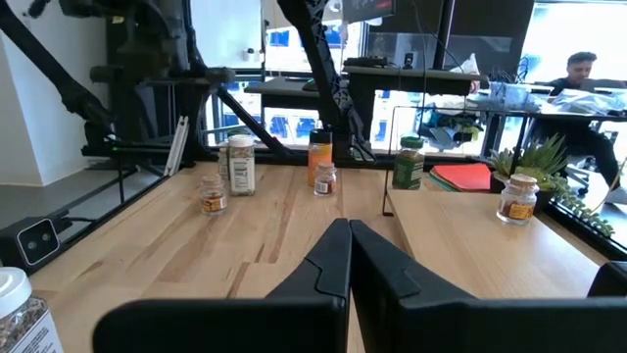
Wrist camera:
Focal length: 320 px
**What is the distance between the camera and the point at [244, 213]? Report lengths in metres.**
0.527m.

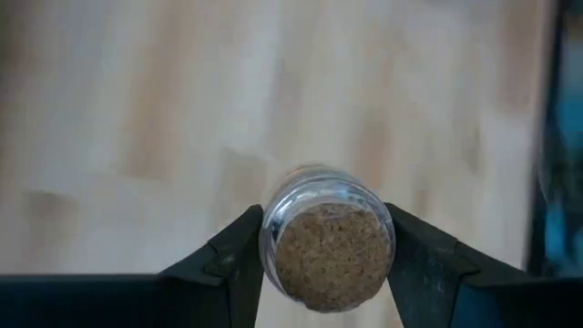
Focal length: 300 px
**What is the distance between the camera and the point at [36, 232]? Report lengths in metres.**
0.201m.

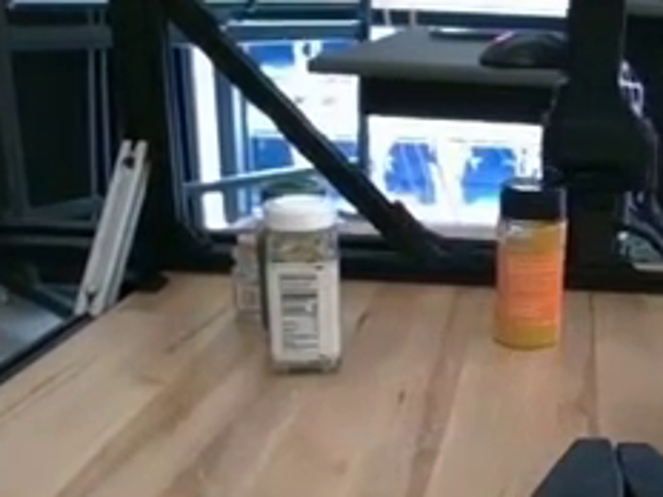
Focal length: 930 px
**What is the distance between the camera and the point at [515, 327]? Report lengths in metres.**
0.626m.

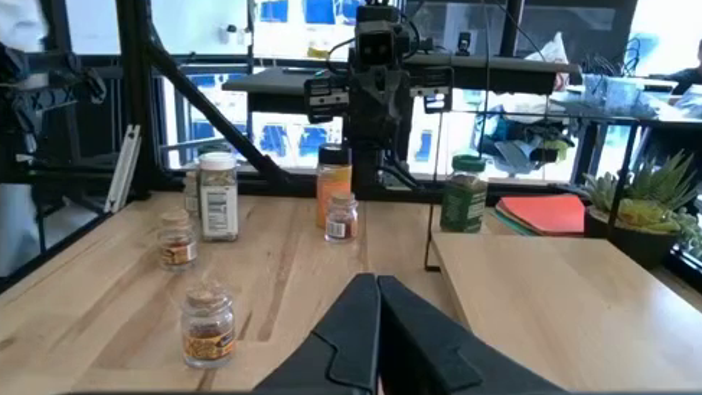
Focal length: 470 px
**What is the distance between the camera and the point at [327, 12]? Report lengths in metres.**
3.140m.

